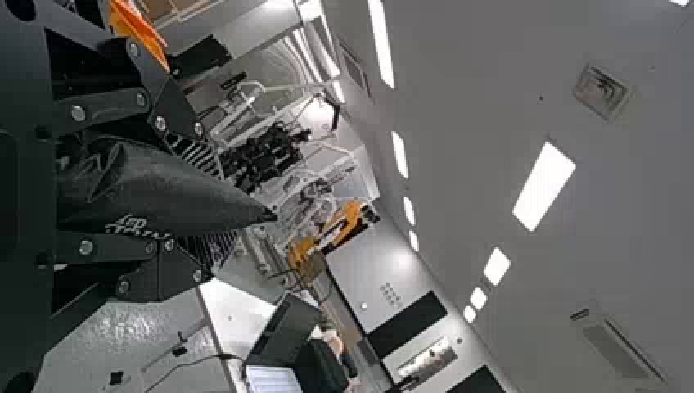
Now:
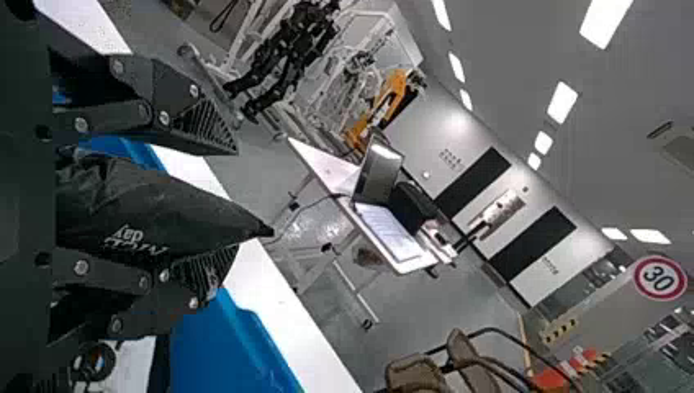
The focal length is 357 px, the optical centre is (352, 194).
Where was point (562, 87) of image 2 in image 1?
[497, 253]
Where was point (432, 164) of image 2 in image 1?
[372, 296]
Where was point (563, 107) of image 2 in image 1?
[498, 271]
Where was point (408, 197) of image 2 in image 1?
[318, 359]
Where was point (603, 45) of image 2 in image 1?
[531, 228]
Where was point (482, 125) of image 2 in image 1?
[425, 267]
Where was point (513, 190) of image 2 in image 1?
[447, 339]
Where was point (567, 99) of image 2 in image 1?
[501, 264]
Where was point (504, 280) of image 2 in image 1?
out of view
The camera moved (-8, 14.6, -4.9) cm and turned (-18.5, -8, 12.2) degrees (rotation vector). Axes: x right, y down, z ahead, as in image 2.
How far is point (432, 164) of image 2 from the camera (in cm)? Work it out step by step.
Match in image 1: (372, 296)
Lens distortion: small
Without the rotation = (372, 296) rotated by (18.5, 8, -12.2) degrees = (430, 168)
Parallax in y = 168 - 164 = 4 px, too small to triangulate
Depth ≈ 883.0 cm
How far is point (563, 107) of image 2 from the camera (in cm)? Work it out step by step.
Match in image 1: (498, 271)
Lens distortion: small
Without the rotation = (498, 271) rotated by (18.5, 8, -12.2) degrees = (561, 116)
Parallax in y = 116 - 107 = 9 px, too small to triangulate
Depth ≈ 472.0 cm
